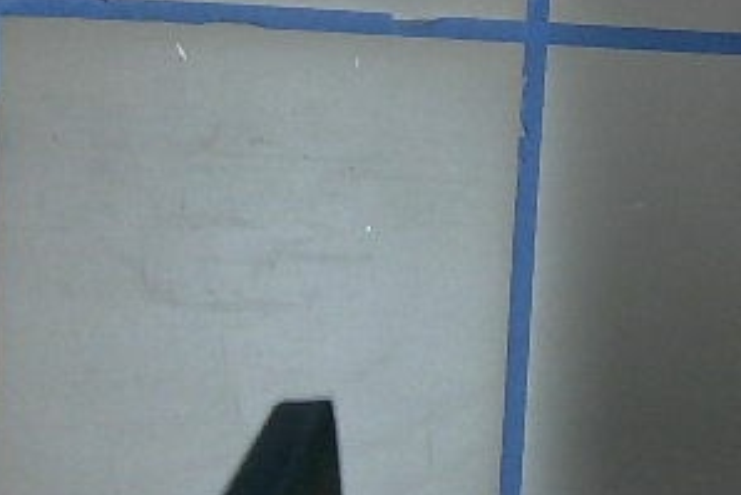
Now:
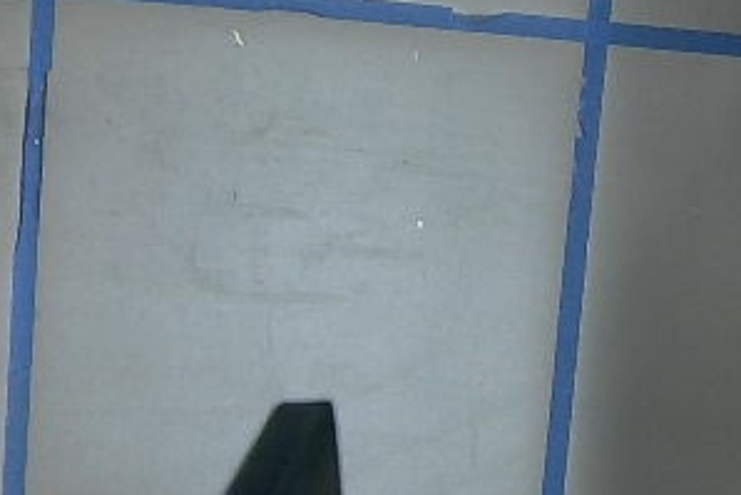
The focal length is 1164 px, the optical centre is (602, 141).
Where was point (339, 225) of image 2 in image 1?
[288, 232]
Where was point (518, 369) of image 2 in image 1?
[471, 368]
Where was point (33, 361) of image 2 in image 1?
out of view
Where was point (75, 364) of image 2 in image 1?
[30, 381]
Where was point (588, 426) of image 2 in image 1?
[542, 422]
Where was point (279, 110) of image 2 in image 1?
[225, 121]
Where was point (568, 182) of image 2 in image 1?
[513, 182]
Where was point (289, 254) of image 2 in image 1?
[240, 264]
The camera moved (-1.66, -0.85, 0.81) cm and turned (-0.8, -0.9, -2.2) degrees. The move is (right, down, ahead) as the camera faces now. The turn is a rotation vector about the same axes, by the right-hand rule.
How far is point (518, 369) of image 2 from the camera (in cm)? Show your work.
In image 1: (471, 368)
Lens distortion: small
Without the rotation = (471, 368) rotated by (0.8, 0.9, 2.2) degrees = (482, 346)
Parallax in x = 482 - 518 = -36 px
Pixels from centre = 482 - 602 = -120 px
Depth = (focal length * move right - pixels from centre * move ahead) / parallax = (1164 * (-1.66) - (-120) * 0.81) / (-36) = (-1932.24 - (-97.2)) / (-36) = -1835.04 / (-36) = 51.0 cm
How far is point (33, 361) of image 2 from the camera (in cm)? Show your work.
In image 1: out of view, so can't triangulate
Depth ≈ 51.2 cm
